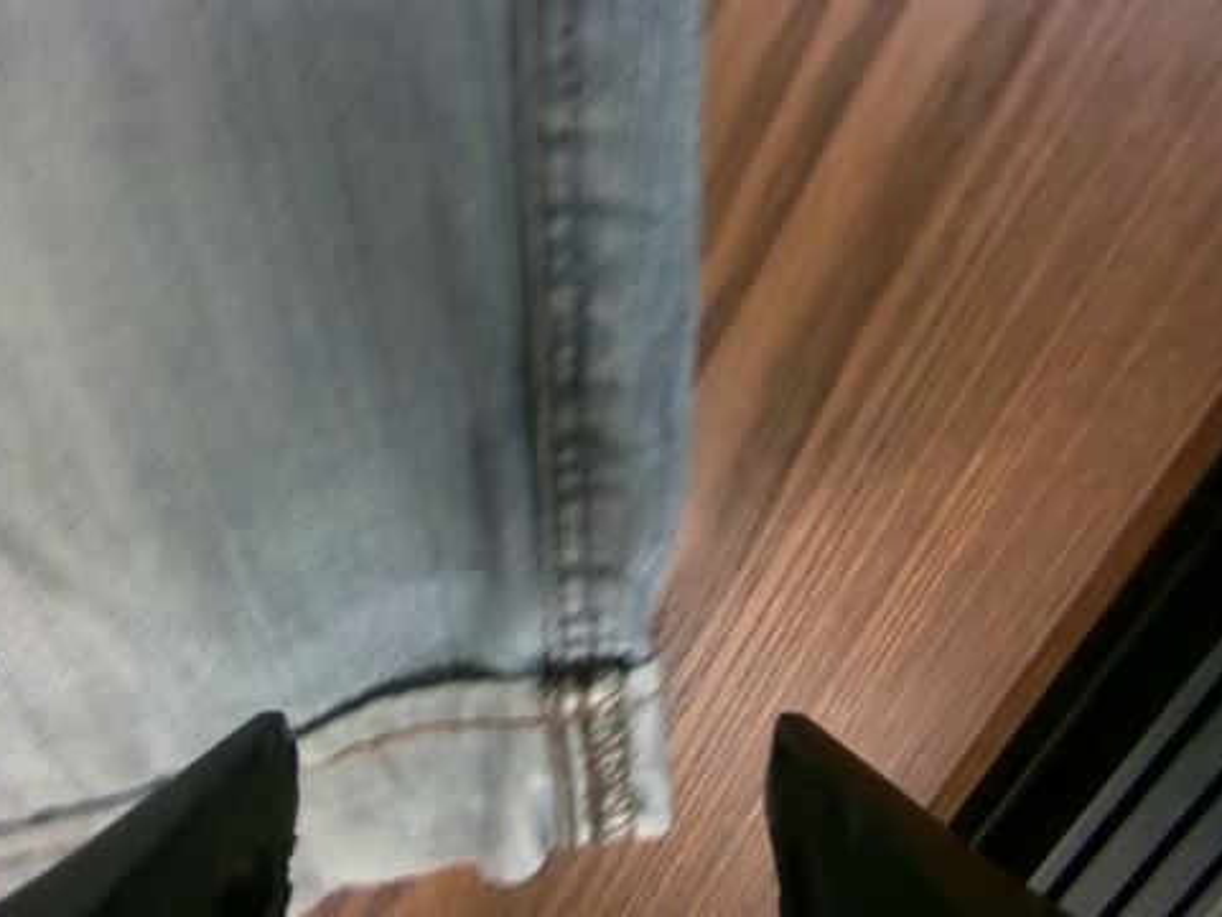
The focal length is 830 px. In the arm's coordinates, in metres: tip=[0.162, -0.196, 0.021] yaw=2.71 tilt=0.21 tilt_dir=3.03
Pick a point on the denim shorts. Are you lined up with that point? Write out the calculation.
Denim shorts: at (212, 276)
Going straight down, the gripper lands at: (486, 589)
Offset right in the image ~ -0.033 m
Offset up in the image ~ 0.050 m
Image right, in the arm's axes = (cos(yaw), sin(yaw)) = (cos(2.71), sin(2.71)) = (-0.908, 0.418)
Image up, in the arm's axes = (-sin(yaw), cos(yaw)) = (-0.418, -0.908)
Move = offset right * image right + offset up * image up = -0.033 * (-0.908, 0.418) + 0.050 * (-0.418, -0.908) = (0.009, -0.059) m
Target = tip + move = (0.162, -0.196) + (0.009, -0.059) = (0.171, -0.255) m
Length of the move = sqrt(0.009**2 + (-0.059)**2) = 0.060 m
Lined up (within 0.02 m)? 0.060 >= 0.02, so no
